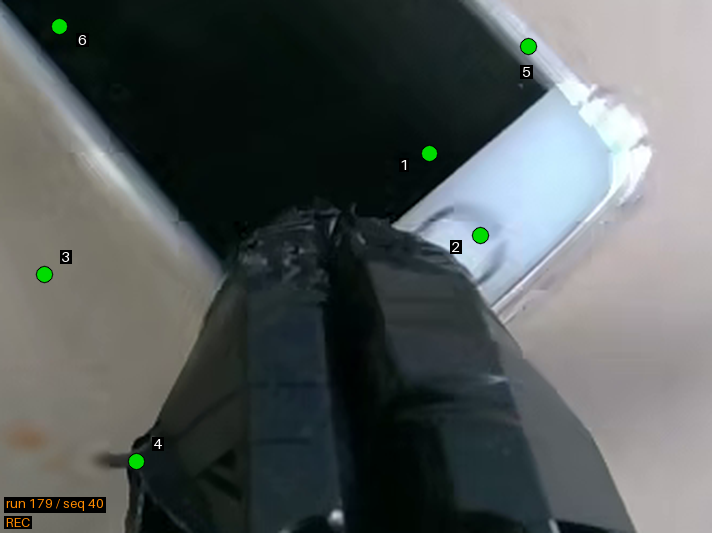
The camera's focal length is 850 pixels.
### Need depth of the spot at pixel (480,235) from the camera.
approximately 10.8 centimeters

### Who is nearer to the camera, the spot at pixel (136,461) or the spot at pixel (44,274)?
the spot at pixel (136,461)

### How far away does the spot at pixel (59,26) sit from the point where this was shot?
approximately 10.7 centimeters

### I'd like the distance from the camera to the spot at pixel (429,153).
approximately 11.0 centimeters

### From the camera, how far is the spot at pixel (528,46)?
approximately 11.6 centimeters

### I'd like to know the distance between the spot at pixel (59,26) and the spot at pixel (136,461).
approximately 6.7 centimeters

